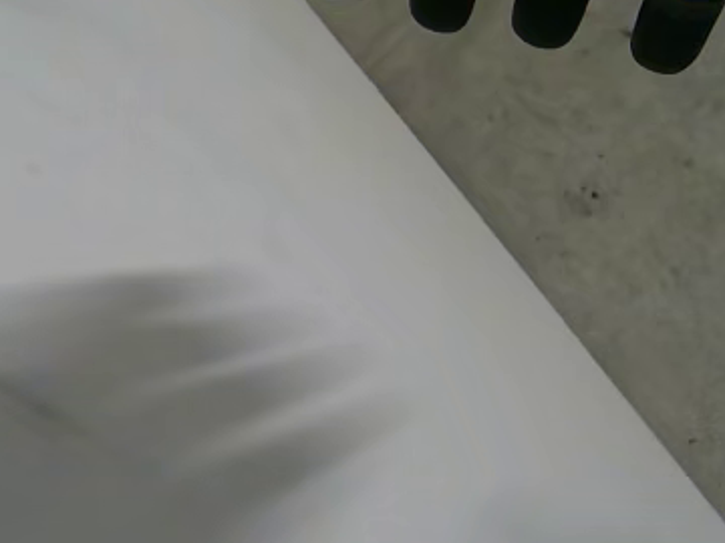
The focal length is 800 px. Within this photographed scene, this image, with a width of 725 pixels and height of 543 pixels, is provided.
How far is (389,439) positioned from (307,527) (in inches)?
2.93

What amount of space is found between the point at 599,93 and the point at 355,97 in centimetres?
18.2

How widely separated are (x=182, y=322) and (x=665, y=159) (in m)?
0.455

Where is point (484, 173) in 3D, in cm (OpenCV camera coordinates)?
(9.7, -7.8, 65.6)

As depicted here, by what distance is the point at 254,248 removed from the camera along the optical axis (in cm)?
31.7

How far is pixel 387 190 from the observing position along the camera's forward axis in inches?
19.88

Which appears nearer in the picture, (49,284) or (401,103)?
(49,284)

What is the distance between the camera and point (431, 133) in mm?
673

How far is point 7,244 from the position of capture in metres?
0.214

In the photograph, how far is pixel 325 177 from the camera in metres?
0.433

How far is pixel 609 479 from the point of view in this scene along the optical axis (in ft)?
1.487

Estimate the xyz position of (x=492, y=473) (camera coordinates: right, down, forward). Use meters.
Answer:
(0.055, 0.087, 0.342)

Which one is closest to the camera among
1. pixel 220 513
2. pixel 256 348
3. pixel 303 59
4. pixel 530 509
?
pixel 220 513

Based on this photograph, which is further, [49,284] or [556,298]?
[556,298]

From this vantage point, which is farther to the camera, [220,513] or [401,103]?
[401,103]

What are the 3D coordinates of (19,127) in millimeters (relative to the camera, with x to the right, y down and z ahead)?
(-113, -47, 254)

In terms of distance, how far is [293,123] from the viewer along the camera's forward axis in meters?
0.453

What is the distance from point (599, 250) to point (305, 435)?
1.375 feet

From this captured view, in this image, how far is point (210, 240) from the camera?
0.296 meters

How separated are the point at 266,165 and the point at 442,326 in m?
0.122

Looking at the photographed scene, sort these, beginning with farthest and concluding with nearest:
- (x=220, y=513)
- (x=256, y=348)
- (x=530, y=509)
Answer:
1. (x=530, y=509)
2. (x=256, y=348)
3. (x=220, y=513)

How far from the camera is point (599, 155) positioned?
2.022 feet

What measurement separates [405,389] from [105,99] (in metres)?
0.169
